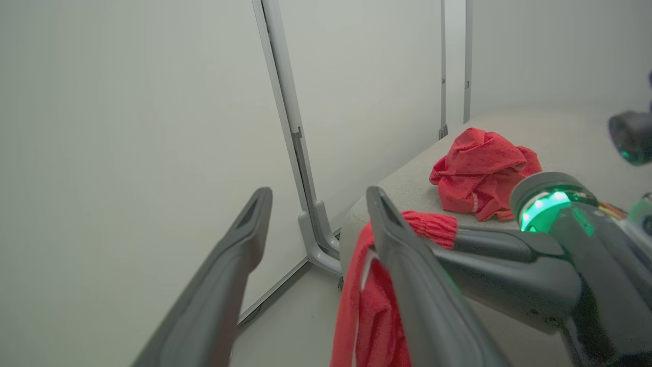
**Tell me how far into the scene the point at (322, 309) sits, measured from the camera. In millimetres, please. Number only.**
743

**Distance of the point at (308, 202) from the lens in millimetres? Number only.**
833

**Depth reading at the point at (429, 35) in millimetres? Number only.**
1276

**farther from camera: the point at (512, 164) than the point at (168, 140)? Reply YES or NO.**
NO.

**Give me the range from the camera to the point at (579, 145). In millimetres, please. Number only.**
614

**Measure the point at (362, 183) to the point at (168, 140), straight line. In millimetres, please. Number only.**
723

**How far is the point at (579, 145) located from the point at (322, 309) in millimetres? Number only.**
829

